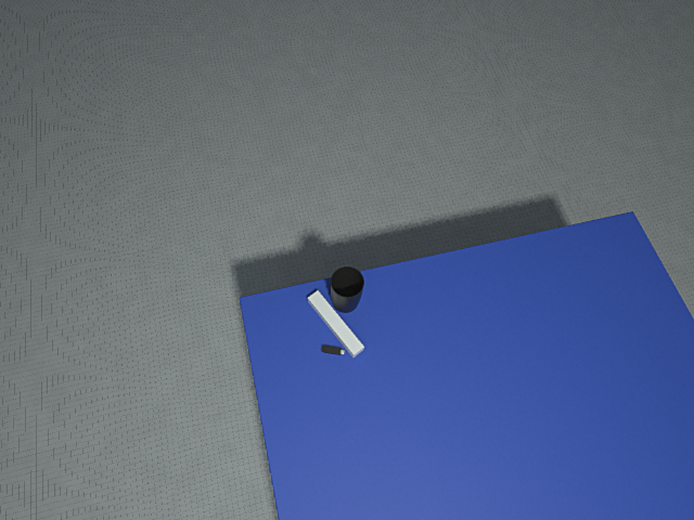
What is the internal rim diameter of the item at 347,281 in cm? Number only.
6
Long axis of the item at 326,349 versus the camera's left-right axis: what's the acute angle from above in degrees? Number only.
9
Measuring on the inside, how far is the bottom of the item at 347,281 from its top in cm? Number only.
10
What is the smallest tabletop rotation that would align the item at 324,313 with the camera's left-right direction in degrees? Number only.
51
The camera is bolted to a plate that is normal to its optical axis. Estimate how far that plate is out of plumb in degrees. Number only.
65
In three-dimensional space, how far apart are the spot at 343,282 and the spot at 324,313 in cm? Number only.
8
